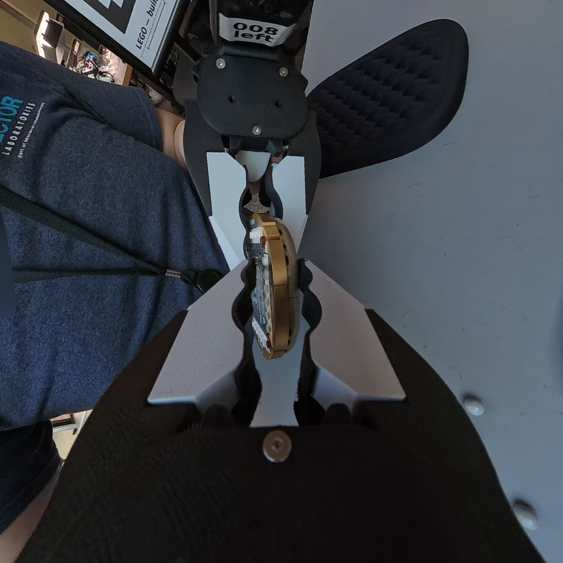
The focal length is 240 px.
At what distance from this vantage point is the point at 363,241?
0.236 meters

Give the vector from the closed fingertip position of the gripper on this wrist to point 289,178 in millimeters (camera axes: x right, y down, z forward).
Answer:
(8, -60, 15)

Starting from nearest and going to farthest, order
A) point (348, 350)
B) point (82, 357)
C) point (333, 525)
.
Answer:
point (333, 525), point (348, 350), point (82, 357)

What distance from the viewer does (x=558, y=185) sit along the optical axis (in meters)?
0.154

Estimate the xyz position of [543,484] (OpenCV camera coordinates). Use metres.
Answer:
(0.148, 0.115, 0.134)

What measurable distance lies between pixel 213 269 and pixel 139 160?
0.493ft

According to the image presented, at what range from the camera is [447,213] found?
19.2 cm

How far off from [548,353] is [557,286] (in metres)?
0.041

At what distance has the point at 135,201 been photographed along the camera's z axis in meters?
0.259

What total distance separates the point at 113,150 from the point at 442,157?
0.332m

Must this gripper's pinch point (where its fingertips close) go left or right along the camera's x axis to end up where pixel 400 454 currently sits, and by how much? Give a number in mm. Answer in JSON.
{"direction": "right", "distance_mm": 26}

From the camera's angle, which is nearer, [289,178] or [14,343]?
[289,178]

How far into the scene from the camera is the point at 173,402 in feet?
0.205

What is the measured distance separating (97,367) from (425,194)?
0.351m

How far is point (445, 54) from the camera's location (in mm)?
201

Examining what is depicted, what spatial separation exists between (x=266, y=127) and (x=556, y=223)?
0.644 feet

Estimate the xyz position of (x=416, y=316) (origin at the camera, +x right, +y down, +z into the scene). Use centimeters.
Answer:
(11.0, 2.9, 19.2)

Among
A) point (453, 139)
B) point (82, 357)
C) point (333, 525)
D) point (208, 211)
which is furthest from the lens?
point (82, 357)

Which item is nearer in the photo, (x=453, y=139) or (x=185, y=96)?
(x=453, y=139)

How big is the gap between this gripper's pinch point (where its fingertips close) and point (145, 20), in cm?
77.8

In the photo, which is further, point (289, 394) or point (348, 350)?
point (289, 394)

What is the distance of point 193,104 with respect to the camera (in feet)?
0.489

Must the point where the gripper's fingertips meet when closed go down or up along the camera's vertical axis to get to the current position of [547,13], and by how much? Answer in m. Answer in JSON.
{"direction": "up", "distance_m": 0.185}

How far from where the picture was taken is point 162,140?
0.350 meters

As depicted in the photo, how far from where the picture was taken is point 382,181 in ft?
0.770

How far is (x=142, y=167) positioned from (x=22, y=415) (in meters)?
0.275

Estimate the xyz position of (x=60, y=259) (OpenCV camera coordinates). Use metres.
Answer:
(-0.212, -0.021, 0.227)
